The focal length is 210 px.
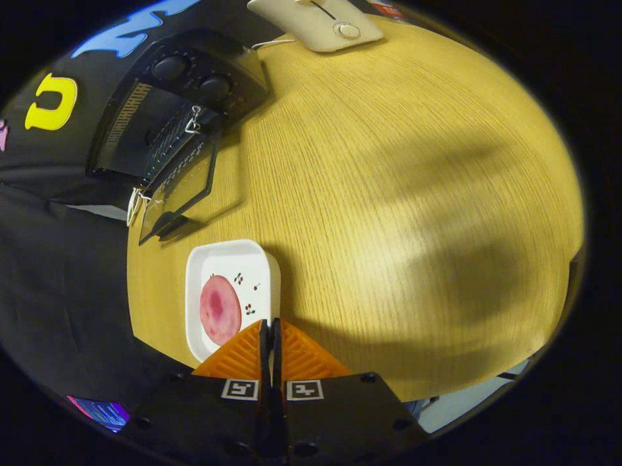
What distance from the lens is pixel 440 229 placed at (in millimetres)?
122

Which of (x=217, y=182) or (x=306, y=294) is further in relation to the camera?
(x=217, y=182)

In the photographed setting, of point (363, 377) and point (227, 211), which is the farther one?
point (227, 211)

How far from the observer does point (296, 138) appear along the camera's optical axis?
19.2 centimetres

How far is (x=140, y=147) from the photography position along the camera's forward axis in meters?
0.318

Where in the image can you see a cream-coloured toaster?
(319, 22)

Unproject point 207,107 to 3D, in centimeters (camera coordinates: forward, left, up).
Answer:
(20.3, 12.3, 18.9)

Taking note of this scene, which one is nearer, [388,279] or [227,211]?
[388,279]

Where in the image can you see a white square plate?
[258,263]

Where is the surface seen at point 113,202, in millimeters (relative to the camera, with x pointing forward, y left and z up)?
(662, 904, 181)

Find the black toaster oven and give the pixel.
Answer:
(168, 116)

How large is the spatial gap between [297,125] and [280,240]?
13.6 cm

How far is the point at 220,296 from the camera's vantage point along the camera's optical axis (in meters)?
0.185

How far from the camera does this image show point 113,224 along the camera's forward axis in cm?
63.2

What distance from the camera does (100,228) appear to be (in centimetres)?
56.7

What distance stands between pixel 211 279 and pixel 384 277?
0.545 ft

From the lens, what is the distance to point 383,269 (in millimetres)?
140

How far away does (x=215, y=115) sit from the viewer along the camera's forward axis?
0.713 feet

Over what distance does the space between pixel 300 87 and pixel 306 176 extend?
0.152 metres

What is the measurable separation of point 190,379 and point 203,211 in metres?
0.243
